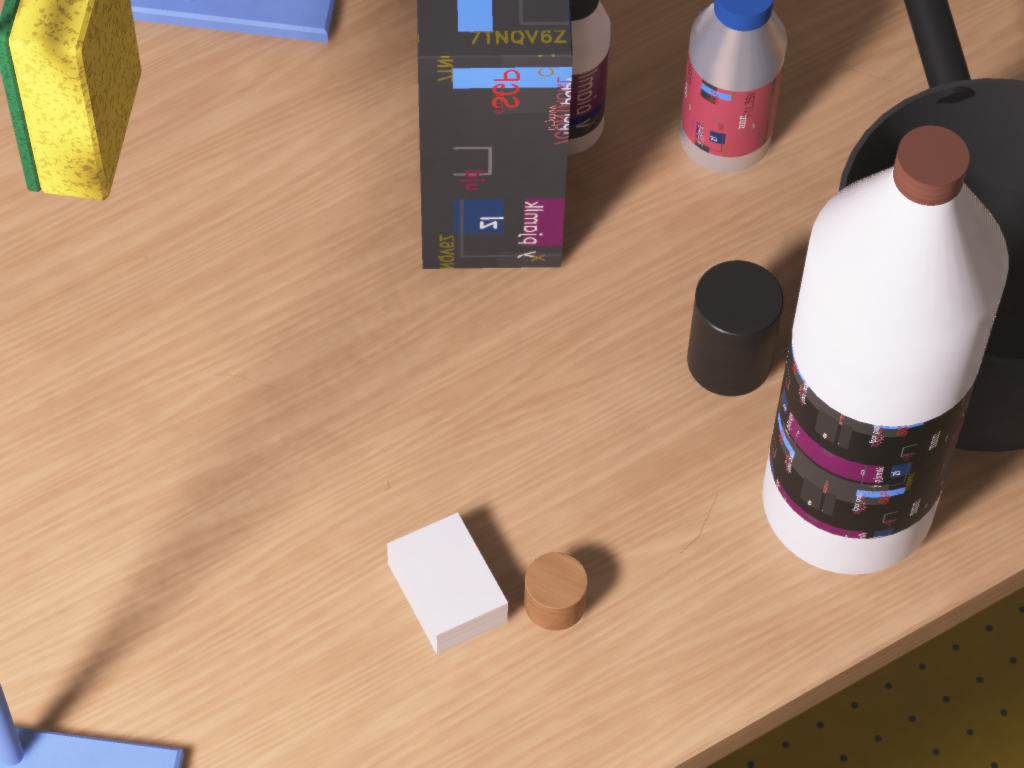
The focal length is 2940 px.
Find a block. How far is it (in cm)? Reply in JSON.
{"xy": [447, 583], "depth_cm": 144.9}
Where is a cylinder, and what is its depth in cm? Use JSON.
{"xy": [555, 591], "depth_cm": 144.4}
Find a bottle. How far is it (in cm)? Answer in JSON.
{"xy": [883, 358], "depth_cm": 129.4}
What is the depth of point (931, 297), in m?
1.266
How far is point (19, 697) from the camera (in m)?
1.440
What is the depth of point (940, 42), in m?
1.520
